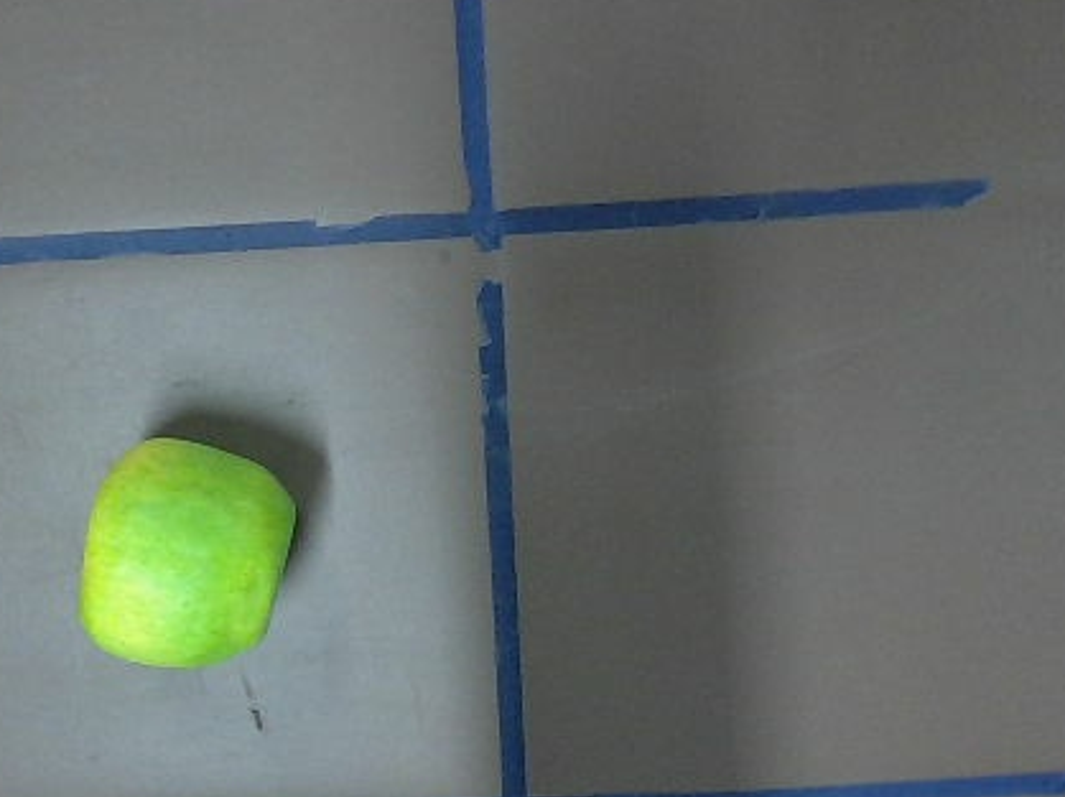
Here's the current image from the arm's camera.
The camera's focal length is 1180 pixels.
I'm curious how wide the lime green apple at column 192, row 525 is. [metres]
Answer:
Just about 0.065 metres.
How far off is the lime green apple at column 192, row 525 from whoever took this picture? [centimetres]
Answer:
Around 39.0 centimetres.
